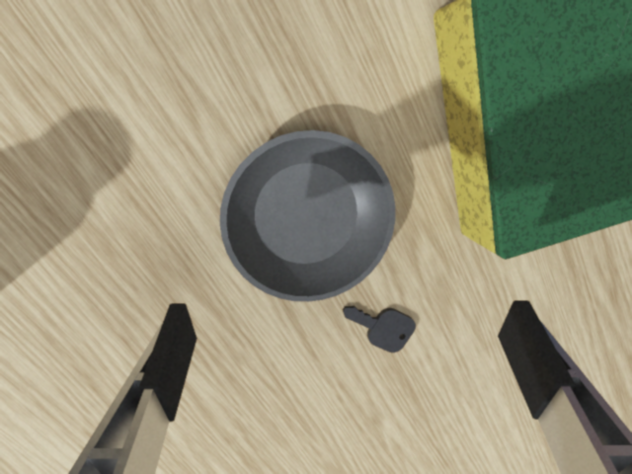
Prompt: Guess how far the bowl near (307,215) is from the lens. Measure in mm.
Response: I'd say 198 mm.

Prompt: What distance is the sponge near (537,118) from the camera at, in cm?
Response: The depth is 16.4 cm.

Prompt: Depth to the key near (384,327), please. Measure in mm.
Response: I'd estimate 227 mm.

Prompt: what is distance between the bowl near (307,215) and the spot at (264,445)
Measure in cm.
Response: approx 14.8 cm

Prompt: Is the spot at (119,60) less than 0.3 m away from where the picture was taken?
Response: yep

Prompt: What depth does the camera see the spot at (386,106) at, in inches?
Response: It's roughly 7.5 in from the lens.

